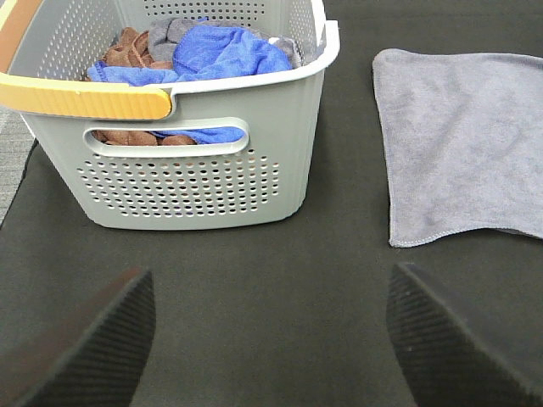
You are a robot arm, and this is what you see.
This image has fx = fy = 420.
Input: How much do the fingers need to go left or right to get in line with the bright blue cloth at pixel (221, 135), in cm?
Output: 4.5 centimeters left.
Input: If I wanted my jaws lined up with the perforated grey basket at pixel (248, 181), how far would I slide sideways, in cm?
Output: 1.6 centimeters left.
Input: Along the approach vector, what's the offset from the TCP to the perforated grey basket, in cm?
Output: 24.1 centimeters.
